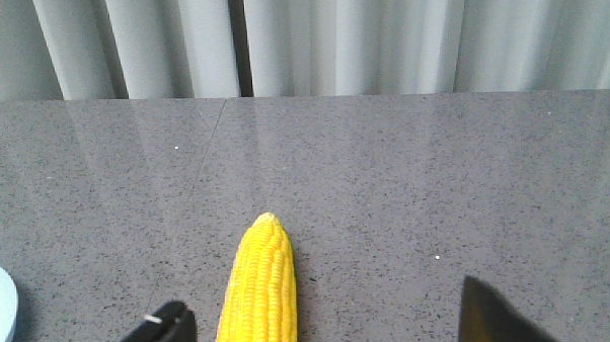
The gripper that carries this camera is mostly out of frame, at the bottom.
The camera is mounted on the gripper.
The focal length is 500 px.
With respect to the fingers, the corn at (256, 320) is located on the left.
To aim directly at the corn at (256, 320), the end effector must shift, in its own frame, down.
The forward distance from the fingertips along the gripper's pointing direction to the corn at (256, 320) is 6.3 in.
